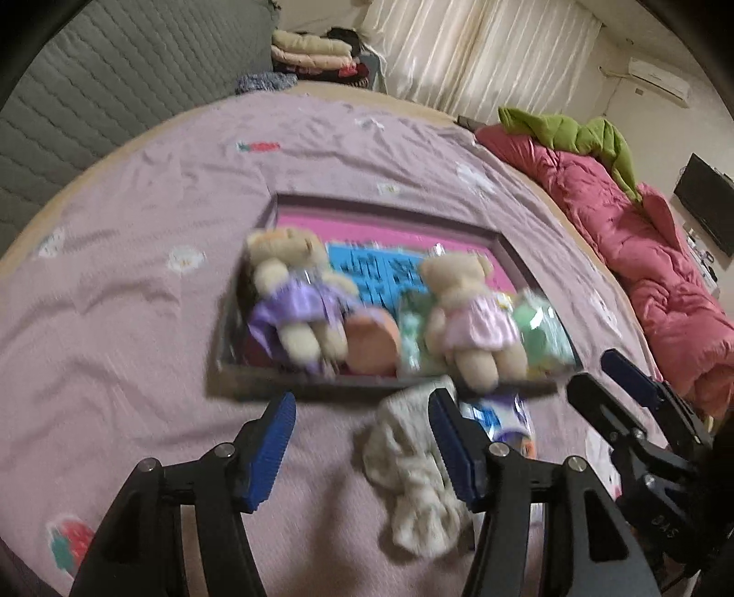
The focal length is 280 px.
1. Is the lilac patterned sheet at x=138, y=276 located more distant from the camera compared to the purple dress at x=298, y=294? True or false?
True.
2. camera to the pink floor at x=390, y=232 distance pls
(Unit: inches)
Approximately 12.6 in.
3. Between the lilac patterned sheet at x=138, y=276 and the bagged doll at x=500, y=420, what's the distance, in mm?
Approximately 315 mm.
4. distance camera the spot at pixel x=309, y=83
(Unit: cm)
Approximately 109.1 cm.
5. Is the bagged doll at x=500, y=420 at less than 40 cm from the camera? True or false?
True.
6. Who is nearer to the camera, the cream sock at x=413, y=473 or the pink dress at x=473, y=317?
The cream sock.
